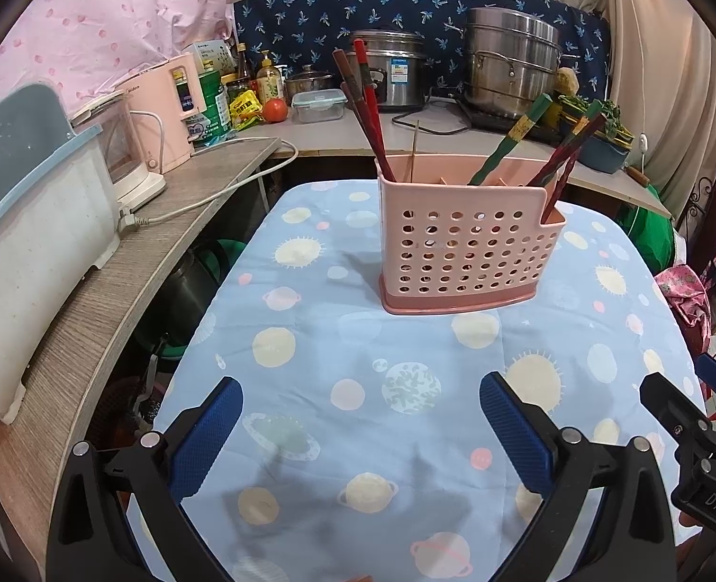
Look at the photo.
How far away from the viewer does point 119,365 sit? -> 44.1 centimetres
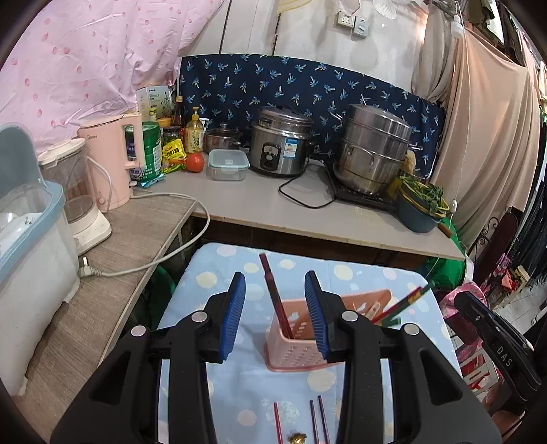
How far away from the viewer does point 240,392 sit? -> 25.1 centimetres
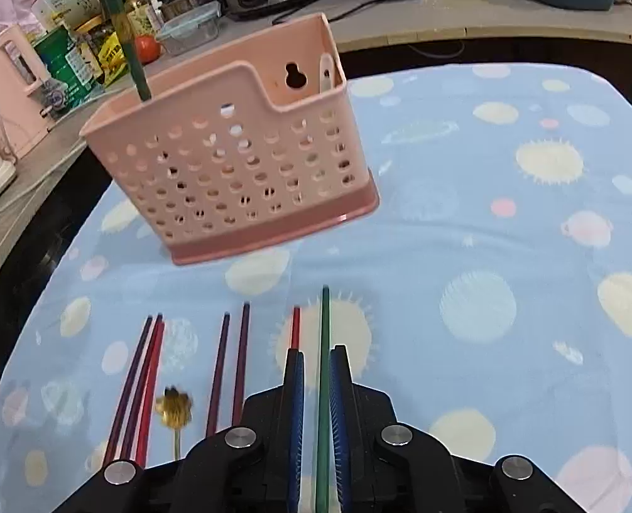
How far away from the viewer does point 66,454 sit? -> 23.0 centimetres
